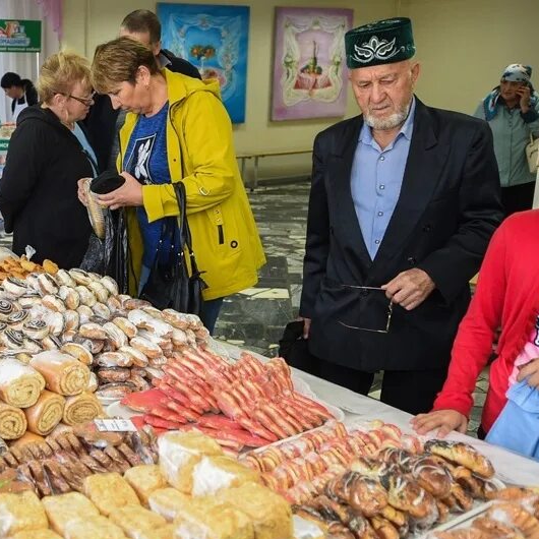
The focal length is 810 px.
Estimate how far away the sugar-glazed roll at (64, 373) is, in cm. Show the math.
Endpoints: (30, 360), (92, 387)
Real size: about 18.7 cm
Apparent size = sqrt((92 - 30)^2 + (387 - 360)^2) = 68 px
Distance from the camera = focal length * real size / apparent size = 810 * 18.7 / 68 = 222.8 cm
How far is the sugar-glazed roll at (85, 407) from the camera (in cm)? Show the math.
Endpoints: (63, 410), (103, 410)
Real size: about 11.2 cm
Apparent size = 103 - 63 = 40 px
Distance from the camera = focal length * real size / apparent size = 810 * 11.2 / 40 = 226.8 cm
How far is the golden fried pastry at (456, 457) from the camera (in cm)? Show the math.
Endpoints: (426, 441), (494, 474)
Real size: about 17.6 cm
Apparent size = sqrt((494 - 426)^2 + (474 - 441)^2) = 76 px
Distance from the camera = focal length * real size / apparent size = 810 * 17.6 / 76 = 187.6 cm
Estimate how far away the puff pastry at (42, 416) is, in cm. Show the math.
Endpoints: (62, 395), (29, 430)
Real size: about 12.9 cm
Apparent size = sqrt((62 - 29)^2 + (430 - 395)^2) = 48 px
Distance from the camera = focal length * real size / apparent size = 810 * 12.9 / 48 = 217.7 cm
